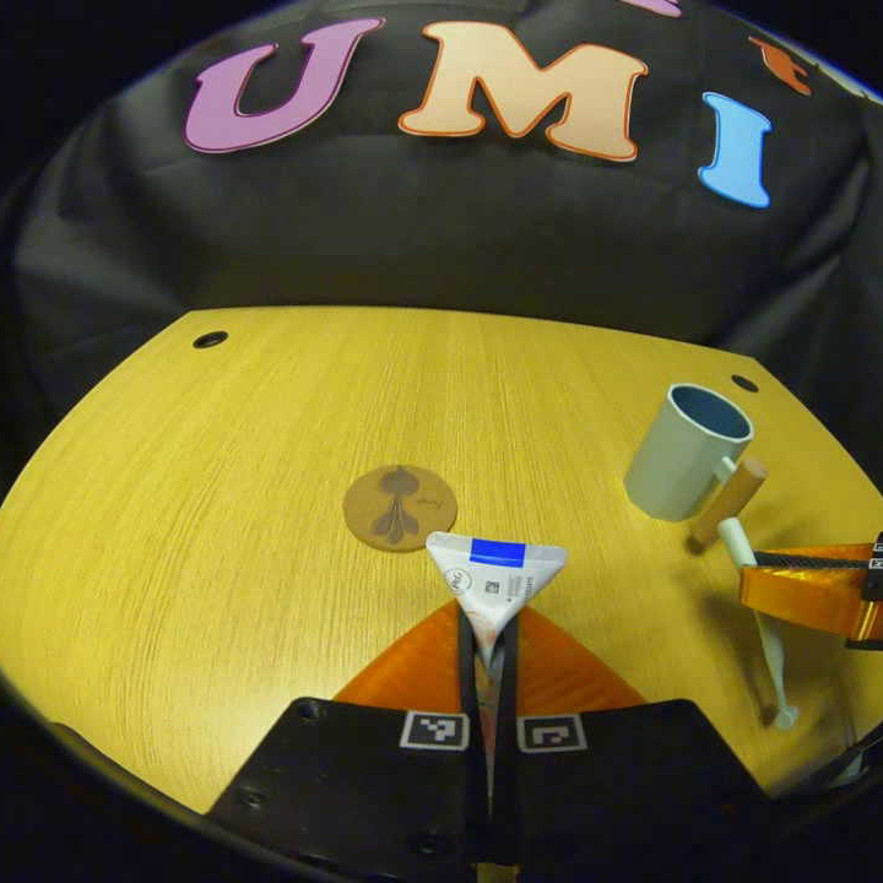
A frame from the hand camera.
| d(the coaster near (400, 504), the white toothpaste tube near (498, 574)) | 167 millimeters |
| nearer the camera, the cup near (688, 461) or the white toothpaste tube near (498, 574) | the white toothpaste tube |
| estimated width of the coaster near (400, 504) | 83 millimeters |
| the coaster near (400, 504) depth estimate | 279 millimeters |
